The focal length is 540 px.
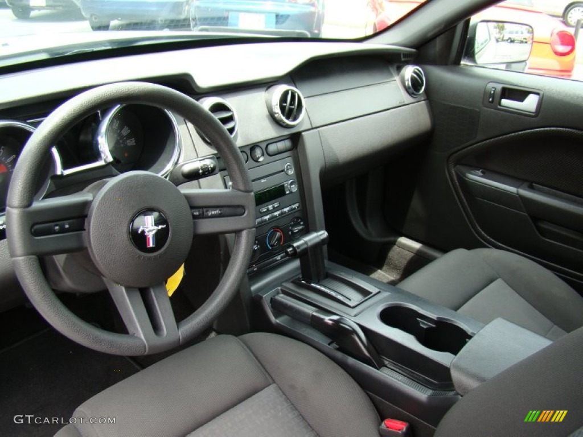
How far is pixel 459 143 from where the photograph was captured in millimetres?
2078

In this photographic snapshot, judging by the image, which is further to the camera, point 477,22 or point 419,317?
point 477,22

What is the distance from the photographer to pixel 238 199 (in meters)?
1.15

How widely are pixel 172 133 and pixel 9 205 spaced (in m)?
0.50

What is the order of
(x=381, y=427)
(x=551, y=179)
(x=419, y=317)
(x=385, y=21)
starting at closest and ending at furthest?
(x=381, y=427) → (x=419, y=317) → (x=551, y=179) → (x=385, y=21)

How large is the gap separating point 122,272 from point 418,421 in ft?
2.18

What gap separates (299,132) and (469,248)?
945 mm

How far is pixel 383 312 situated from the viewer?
54.1 inches

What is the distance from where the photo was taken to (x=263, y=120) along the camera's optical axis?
1535mm

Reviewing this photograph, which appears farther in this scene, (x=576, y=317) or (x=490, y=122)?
(x=490, y=122)

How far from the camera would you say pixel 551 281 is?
5.25 ft

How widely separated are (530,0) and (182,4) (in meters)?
1.70

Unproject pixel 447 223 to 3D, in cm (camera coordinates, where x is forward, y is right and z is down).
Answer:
(220, 63, 2)

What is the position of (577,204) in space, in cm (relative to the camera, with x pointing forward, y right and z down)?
(180, 95, -5)

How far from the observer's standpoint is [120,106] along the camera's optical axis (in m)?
1.18

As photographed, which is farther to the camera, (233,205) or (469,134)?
(469,134)

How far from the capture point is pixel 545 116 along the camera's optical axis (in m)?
1.80

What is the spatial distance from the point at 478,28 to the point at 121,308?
1.75 m

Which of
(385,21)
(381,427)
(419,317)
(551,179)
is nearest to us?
(381,427)

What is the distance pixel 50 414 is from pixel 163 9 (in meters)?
1.33

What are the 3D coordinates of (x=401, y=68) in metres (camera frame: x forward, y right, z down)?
(2.12, 0.43, -0.59)

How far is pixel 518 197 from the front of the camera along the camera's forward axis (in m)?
1.93

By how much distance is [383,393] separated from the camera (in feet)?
3.88
